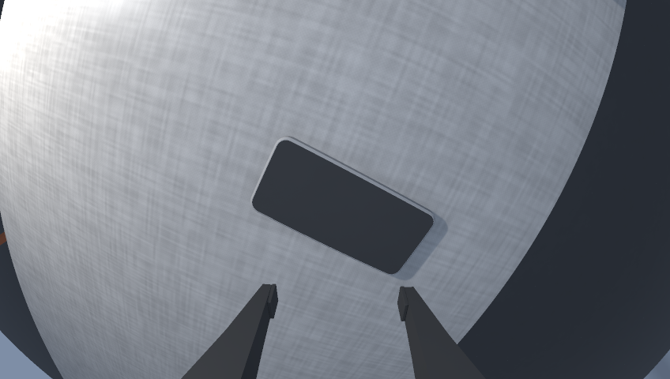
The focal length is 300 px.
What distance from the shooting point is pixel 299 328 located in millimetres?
292

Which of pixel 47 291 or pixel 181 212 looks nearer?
pixel 181 212

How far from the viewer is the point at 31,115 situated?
0.223m

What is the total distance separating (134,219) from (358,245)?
22.5cm

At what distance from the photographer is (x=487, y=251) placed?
250mm

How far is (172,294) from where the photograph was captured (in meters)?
0.290

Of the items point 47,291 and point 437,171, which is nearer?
point 437,171

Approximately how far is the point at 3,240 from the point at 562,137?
105.45 inches

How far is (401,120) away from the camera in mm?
214

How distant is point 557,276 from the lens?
3.777 ft

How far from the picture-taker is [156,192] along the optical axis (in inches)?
9.70

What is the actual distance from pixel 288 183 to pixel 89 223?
257 millimetres

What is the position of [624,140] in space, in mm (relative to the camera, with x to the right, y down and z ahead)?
(1315, -221, 898)

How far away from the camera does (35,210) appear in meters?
0.270

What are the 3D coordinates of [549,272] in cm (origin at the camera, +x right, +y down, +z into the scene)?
(102.5, 39.4, 114.2)

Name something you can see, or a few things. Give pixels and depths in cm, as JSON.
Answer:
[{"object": "phone", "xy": [340, 207], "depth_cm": 23.2}]

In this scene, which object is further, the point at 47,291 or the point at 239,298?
the point at 47,291

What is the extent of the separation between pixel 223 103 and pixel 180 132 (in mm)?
47
